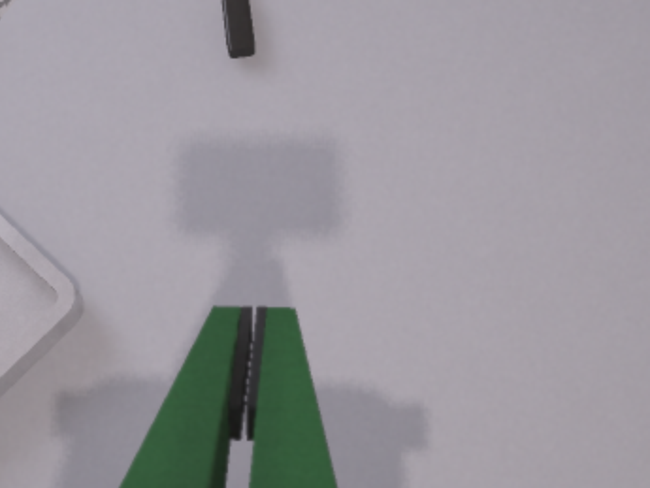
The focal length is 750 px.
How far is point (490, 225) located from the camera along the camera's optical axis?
1.150ft

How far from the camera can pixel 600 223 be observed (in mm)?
351

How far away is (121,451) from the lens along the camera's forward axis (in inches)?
12.14

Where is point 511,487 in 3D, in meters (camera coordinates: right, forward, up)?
(0.074, 0.304, -0.096)

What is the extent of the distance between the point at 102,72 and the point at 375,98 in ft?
0.475

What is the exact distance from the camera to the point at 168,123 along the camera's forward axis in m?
0.374

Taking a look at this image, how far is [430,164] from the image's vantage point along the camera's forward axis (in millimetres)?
364

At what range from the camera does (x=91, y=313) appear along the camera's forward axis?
1.091 feet

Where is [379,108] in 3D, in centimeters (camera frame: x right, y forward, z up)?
(2.8, 37.7, 6.9)

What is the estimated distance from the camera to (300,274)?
34.0 cm

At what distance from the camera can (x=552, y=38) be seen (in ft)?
1.295

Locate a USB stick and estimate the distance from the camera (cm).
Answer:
[238,19], 39.1 cm
